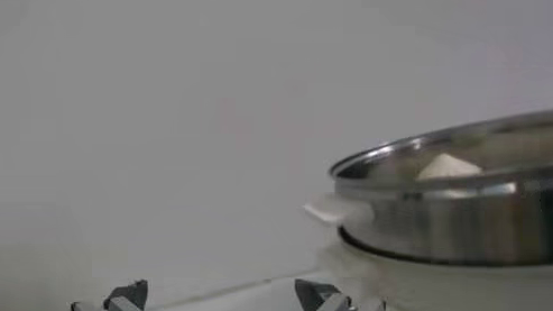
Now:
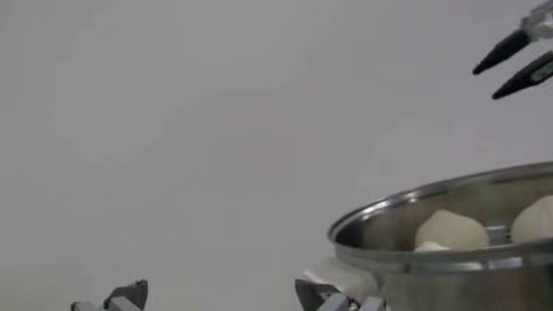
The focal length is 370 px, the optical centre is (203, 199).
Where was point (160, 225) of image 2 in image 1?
[163, 163]
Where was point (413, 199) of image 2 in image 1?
[417, 145]
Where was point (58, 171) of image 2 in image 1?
[62, 104]
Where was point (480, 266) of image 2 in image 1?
[478, 193]
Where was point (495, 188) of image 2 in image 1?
[500, 136]
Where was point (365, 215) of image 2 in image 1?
[368, 158]
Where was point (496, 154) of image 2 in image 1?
[504, 109]
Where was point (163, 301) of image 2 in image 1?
[162, 239]
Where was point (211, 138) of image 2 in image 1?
[218, 77]
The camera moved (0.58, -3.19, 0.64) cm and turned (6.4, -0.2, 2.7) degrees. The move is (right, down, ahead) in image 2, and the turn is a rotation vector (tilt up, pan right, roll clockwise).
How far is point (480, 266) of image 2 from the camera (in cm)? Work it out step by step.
In image 1: (478, 193)
Lens distortion: small
Without the rotation = (478, 193) rotated by (-6.4, 0.2, -2.7) degrees = (481, 221)
Parallax in y = 221 - 266 = -45 px
Pixels from centre = 221 - 199 = 22 px
Depth = (focal length * move down - pixels from centre * move ahead) / parallax = (370 * (-3.19) - 22 * 0.64) / (-45) = (-1180.3 - 14.08) / (-45) = -1194.38 / (-45) = 26.5 cm
